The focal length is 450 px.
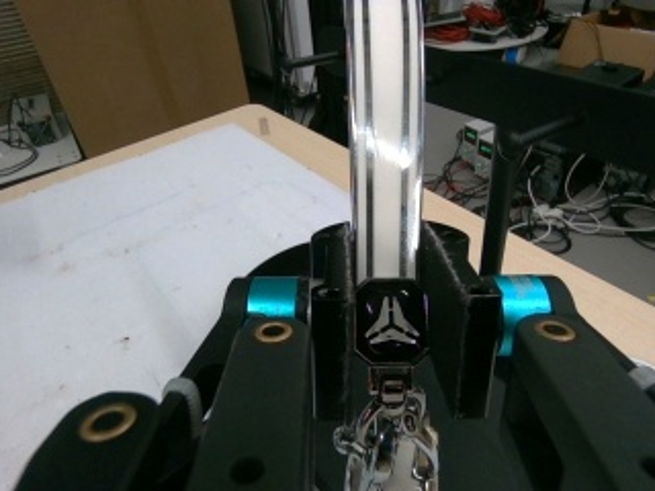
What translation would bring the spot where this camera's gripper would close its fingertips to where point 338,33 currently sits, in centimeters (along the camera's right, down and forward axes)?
(-0.6, -12.0, 12.6)

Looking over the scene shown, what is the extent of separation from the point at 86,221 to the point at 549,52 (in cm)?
294.8

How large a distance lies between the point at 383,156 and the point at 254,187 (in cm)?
42.3

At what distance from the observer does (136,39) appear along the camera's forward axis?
1.736 meters

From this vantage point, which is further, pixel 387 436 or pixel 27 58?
pixel 27 58

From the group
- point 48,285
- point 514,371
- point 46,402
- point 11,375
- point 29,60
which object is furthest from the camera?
point 29,60

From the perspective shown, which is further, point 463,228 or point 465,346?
point 463,228

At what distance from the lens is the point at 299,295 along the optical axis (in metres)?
0.082

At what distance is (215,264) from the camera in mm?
397

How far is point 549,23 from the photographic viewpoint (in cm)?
265.4

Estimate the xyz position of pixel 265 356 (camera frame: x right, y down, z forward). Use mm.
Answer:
(-9, 16, 62)

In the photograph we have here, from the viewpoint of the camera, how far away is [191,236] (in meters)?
0.433

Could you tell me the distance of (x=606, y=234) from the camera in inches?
56.94

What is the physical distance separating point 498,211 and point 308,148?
16.04 inches

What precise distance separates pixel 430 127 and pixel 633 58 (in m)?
0.929

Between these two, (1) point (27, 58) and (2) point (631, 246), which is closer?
(2) point (631, 246)

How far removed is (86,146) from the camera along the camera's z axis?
184.3 cm

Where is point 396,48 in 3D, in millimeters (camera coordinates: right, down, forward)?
(13, -37, 83)

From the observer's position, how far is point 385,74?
0.271 feet

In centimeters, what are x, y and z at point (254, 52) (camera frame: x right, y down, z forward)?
(-36.1, -96.5, 222.1)

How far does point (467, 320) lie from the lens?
7.3cm

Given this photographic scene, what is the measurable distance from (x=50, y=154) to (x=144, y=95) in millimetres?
513

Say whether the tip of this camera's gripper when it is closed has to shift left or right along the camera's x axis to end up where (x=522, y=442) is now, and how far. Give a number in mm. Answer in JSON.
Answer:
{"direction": "right", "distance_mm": 18}

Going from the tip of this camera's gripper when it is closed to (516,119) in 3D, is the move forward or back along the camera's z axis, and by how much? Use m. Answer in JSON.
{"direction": "forward", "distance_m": 0.061}

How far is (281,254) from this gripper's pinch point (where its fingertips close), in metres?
0.242

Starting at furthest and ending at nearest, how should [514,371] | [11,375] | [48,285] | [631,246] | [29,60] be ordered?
1. [29,60]
2. [631,246]
3. [48,285]
4. [11,375]
5. [514,371]

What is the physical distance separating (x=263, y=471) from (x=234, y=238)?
1.276 ft
